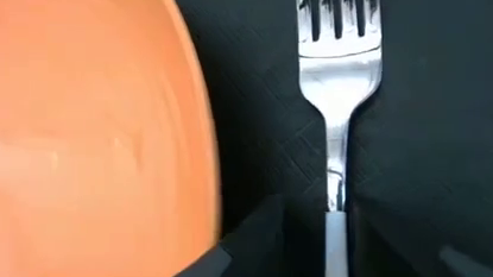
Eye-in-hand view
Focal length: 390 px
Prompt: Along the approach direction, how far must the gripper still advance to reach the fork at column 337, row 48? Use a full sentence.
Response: Counting only the direction the gripper points, the fork at column 337, row 48 is ahead of the jaw tips by 1.0 inches.

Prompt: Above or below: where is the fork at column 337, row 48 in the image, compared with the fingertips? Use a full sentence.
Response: In the image, the fork at column 337, row 48 is above the fingertips.

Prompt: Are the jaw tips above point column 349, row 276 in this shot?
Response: Yes.

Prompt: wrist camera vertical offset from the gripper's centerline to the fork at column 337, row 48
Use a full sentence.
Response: In the gripper's own frame, the fork at column 337, row 48's up/down displacement from the approach line is 1.6 inches up.

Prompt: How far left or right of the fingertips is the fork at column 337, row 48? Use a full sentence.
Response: The lateral move that lines the hand up with the fork at column 337, row 48 is 0.3 inches right.

